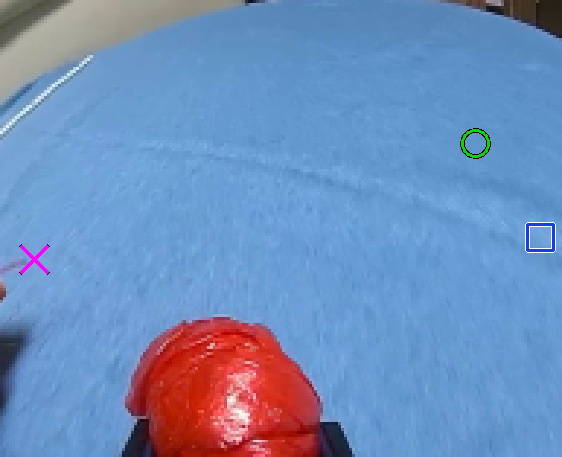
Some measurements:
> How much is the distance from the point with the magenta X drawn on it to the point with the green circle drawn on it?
Roughly 29.7 centimeters
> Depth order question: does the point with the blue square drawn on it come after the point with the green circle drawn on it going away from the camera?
No
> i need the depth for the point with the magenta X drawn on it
Roughly 26.5 centimeters
